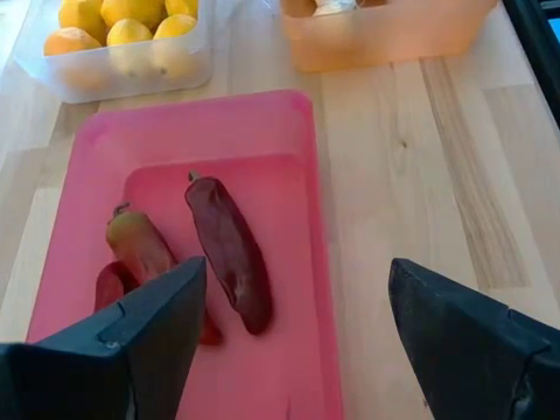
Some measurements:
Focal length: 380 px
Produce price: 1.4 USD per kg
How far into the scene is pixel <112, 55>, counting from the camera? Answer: 34.2 cm.
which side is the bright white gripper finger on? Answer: Neither, both fingers are dark.
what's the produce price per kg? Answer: It's 1.4 USD per kg.
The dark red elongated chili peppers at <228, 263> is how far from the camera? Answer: 26.6 cm.
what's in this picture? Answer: Dark red peppers in a pink tray on a wooden surface, with a clear bin of yellow citrus and an orange bin behind, seen past two gripper fingers.
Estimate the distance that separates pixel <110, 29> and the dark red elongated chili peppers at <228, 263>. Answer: 28.3 cm.
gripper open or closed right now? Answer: The gripper is open.
